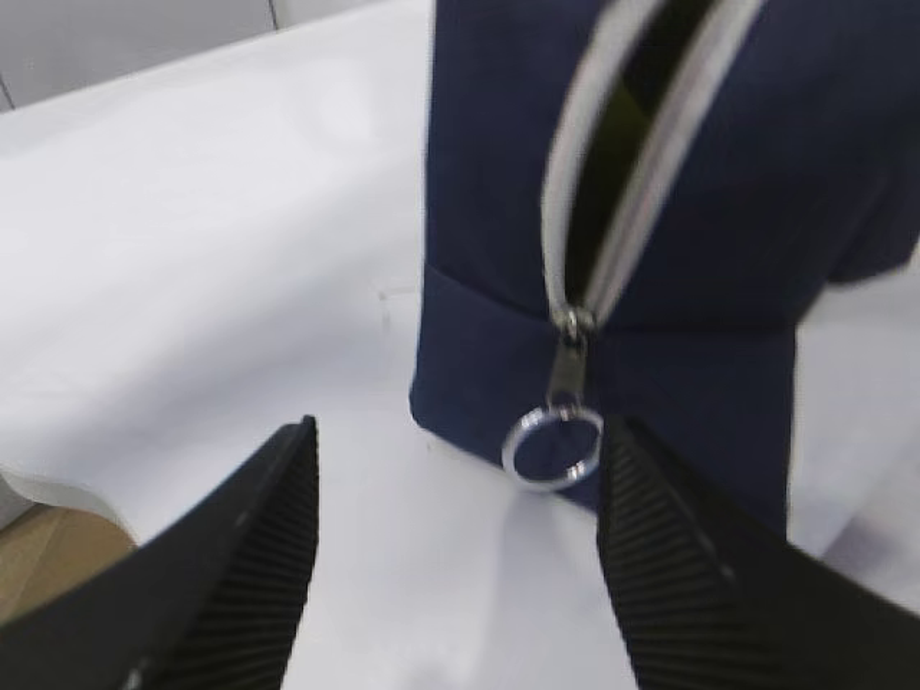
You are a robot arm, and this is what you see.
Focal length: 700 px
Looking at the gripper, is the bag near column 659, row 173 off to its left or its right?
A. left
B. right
B.

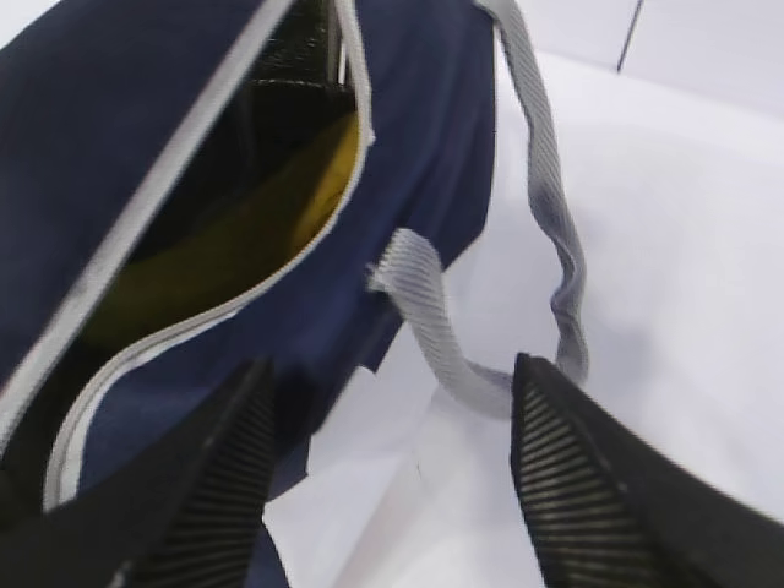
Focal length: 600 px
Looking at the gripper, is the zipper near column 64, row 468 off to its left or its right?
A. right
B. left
B.

